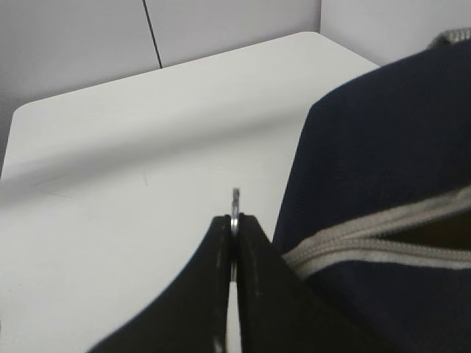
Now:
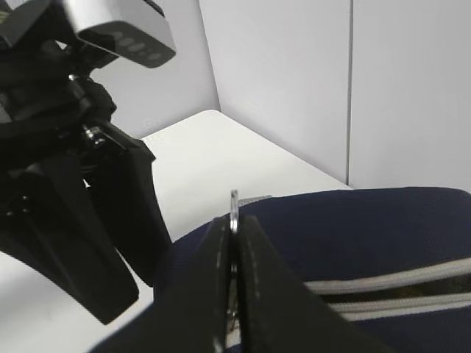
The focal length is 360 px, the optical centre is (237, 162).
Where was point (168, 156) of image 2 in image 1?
[264, 67]
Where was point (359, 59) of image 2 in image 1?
out of view
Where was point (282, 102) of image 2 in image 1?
[410, 16]
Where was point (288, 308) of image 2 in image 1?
on the gripper
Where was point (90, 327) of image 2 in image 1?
[187, 195]
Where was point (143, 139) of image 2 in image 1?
[238, 50]
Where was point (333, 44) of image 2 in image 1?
out of view
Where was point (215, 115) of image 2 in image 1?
[314, 36]
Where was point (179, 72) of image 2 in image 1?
out of view
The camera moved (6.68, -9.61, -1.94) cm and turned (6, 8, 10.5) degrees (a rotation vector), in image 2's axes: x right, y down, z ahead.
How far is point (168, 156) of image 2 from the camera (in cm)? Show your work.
Same point in image 1: (264, 67)
Lens distortion: small
Corrected for the turn = (264, 67) rotated by (-6, -8, -10.5) degrees = (200, 107)
Disparity in y = 107 - 156 = -49 px
Pixels from centre = 107 - 162 = -55 px
Depth = (focal length × move down - pixels from centre × move ahead) / disparity = (360 × (-9.61) - (-55) × (-1.94)) / (-49) = (-3459.6 - 106.7) / (-49) = -3566.3 / (-49) = 72.8 cm
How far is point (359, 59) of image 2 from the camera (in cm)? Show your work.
Same point in image 1: out of view, so can't triangulate
Estimated depth ≈ 44.1 cm
